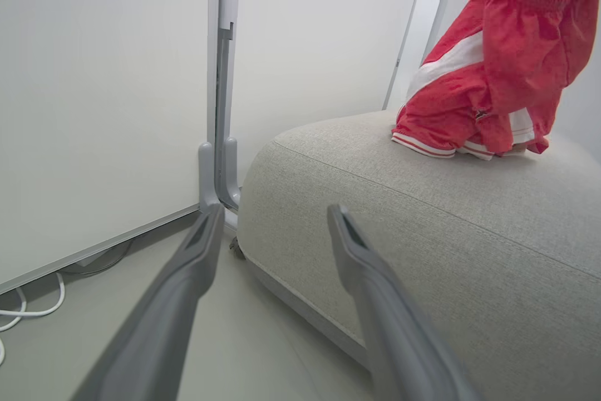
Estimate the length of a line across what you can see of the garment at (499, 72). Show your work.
True span ≈ 16.5 cm
Edges: (437, 43), (559, 100)
Apparent span = √((559 - 437)² + (100 - 43)²) = 135 px
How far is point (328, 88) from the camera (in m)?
0.926
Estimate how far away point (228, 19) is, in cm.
56.4
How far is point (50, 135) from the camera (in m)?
0.401
